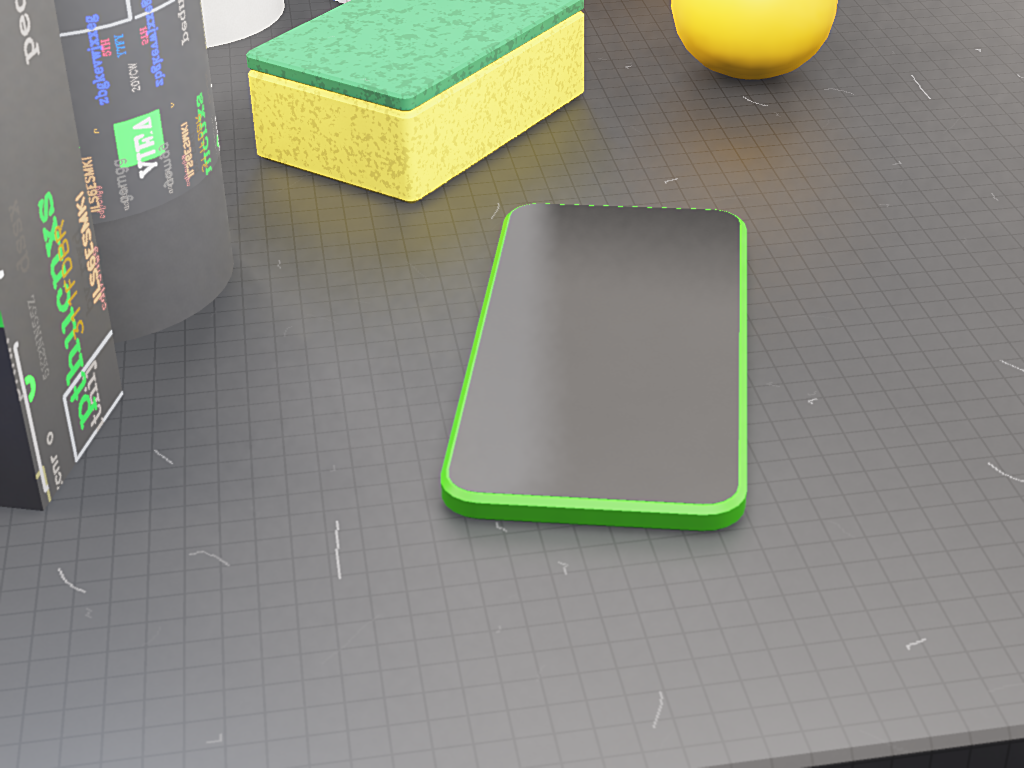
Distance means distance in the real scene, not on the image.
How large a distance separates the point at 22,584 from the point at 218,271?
0.143 meters

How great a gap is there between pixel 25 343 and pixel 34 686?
0.086 m

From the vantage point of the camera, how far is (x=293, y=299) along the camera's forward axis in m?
0.527

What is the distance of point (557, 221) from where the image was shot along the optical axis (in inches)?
21.60

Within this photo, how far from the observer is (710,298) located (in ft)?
1.661

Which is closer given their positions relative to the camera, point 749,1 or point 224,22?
point 749,1

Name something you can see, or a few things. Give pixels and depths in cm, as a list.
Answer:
- phone (607,372): 47.4 cm

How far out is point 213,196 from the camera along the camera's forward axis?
0.517 meters

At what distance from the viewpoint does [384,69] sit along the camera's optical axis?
57.4 cm

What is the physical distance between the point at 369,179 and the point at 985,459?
0.773 ft

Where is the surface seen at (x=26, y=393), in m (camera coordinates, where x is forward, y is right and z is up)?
(0.423, -0.120, -0.002)

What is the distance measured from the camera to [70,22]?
1.488 feet

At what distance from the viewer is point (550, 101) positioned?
2.068 ft

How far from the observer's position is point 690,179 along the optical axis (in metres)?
0.590

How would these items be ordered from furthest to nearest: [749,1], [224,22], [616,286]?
[224,22] > [749,1] > [616,286]

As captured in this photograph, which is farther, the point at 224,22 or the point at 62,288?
the point at 224,22

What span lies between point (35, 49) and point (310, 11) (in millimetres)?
329

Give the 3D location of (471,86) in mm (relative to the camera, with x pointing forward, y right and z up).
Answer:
(583, -14, 102)
